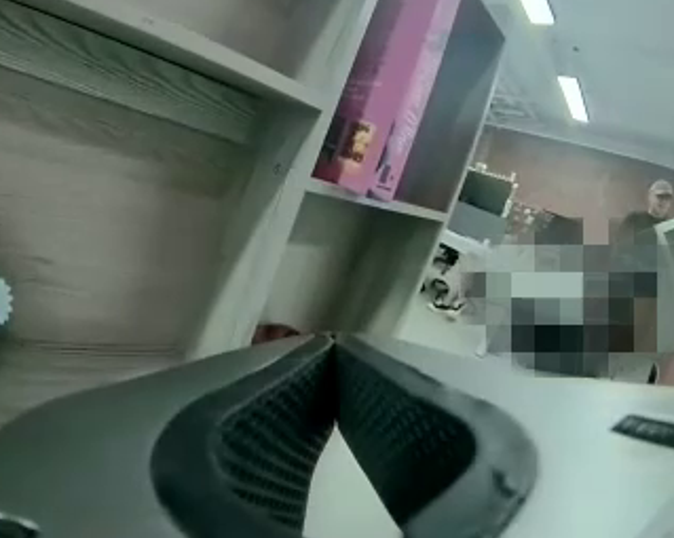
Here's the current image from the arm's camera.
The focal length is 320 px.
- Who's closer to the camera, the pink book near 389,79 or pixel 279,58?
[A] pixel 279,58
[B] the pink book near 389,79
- [B]
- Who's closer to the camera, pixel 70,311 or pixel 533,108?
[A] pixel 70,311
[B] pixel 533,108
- [A]
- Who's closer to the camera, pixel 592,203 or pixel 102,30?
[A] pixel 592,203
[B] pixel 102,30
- [B]
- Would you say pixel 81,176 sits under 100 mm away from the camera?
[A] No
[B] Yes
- [A]
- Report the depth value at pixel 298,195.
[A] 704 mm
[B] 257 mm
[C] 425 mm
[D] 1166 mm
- [B]
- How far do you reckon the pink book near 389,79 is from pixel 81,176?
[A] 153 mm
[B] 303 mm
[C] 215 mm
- [B]
